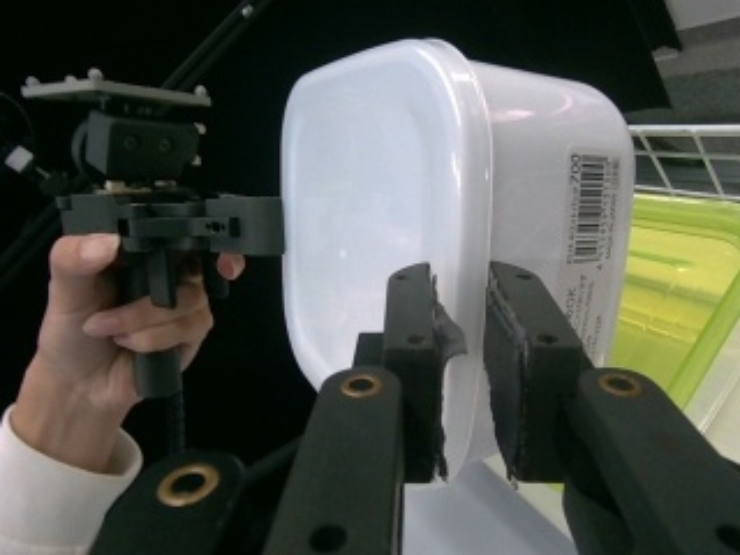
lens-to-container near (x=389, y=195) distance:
0.149 m
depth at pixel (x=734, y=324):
0.137 m
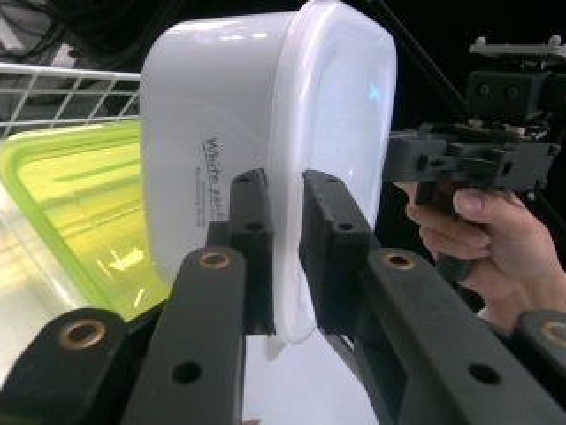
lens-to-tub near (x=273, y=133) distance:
0.111 m
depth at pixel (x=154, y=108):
0.143 m
